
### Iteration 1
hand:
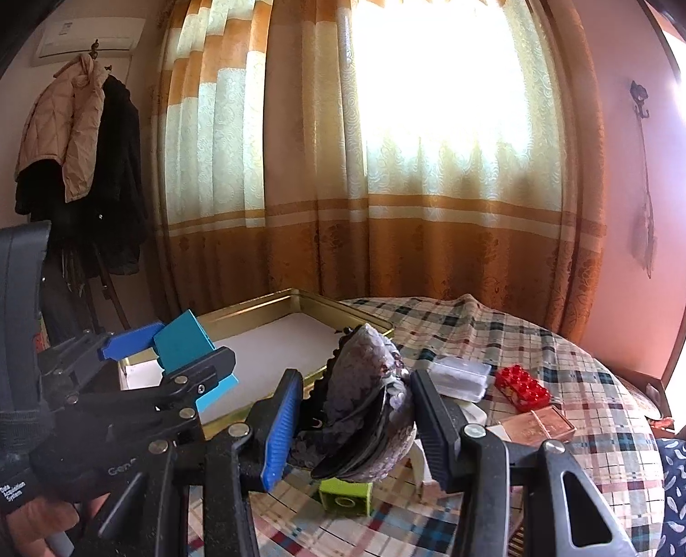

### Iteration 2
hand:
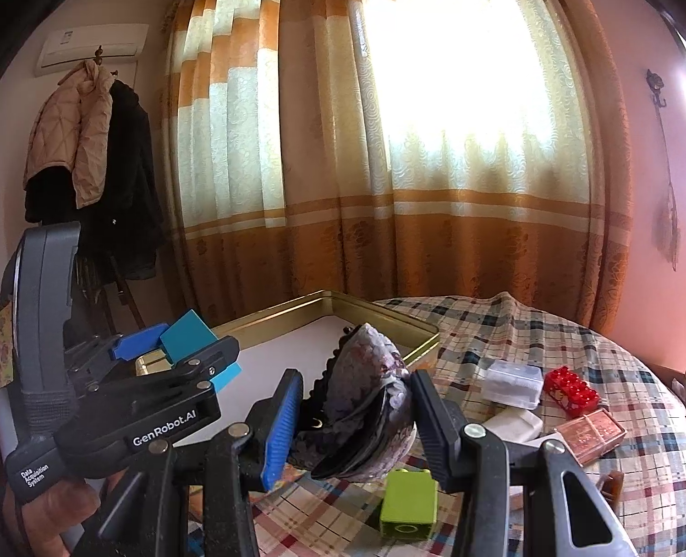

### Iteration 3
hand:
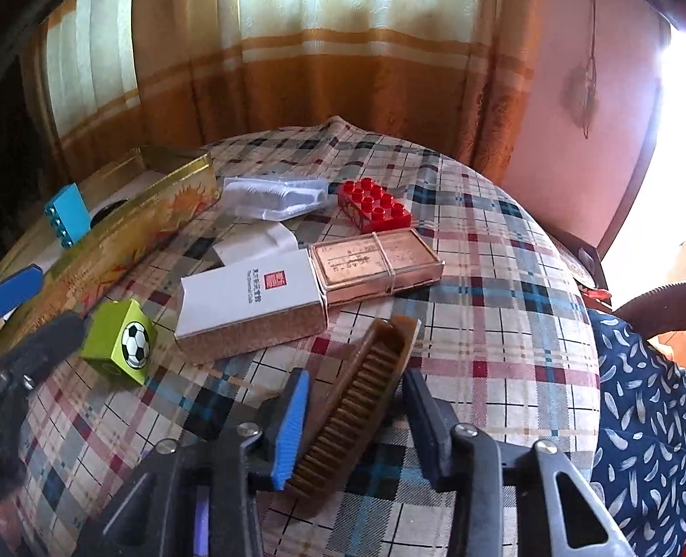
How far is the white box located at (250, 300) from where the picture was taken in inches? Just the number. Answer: 5.1
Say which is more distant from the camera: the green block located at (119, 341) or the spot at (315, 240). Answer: spot at (315, 240)
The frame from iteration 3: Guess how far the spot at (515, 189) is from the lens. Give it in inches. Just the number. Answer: 25.5
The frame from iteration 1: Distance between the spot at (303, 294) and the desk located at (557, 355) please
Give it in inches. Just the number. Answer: 14.8
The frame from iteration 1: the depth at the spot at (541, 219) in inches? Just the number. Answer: 21.1
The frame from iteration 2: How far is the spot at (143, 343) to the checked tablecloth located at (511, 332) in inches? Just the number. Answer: 16.3
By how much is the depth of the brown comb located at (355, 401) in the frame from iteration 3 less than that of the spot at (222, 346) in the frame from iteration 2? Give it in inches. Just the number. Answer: 2.1
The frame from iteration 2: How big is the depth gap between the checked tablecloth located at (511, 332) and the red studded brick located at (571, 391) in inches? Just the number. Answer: 5.7
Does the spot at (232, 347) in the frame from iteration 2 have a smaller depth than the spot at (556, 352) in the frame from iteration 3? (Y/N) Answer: N
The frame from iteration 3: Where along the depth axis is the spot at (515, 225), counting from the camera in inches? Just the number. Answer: 7.9
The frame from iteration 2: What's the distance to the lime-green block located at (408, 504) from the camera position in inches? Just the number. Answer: 4.6
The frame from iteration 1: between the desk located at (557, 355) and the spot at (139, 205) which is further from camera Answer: spot at (139, 205)
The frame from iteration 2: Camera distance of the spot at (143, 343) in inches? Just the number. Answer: 6.9
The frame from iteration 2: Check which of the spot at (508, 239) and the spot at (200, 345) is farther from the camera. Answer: spot at (508, 239)
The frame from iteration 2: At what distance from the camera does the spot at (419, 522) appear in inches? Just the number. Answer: 4.1
